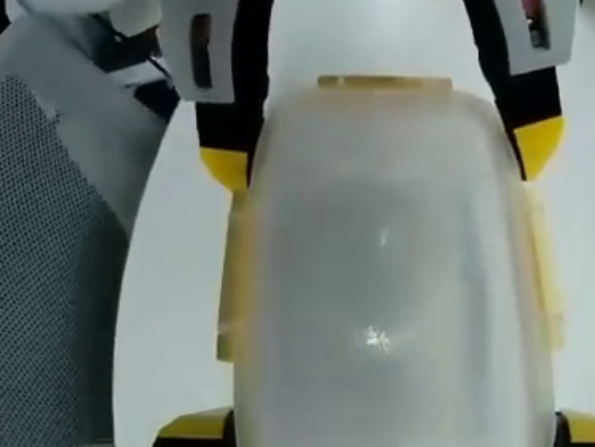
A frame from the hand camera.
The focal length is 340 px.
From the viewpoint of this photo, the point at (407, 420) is 10.5 cm away.
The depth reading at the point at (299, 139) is 15.9 cm.
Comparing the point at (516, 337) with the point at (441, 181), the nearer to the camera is the point at (516, 337).
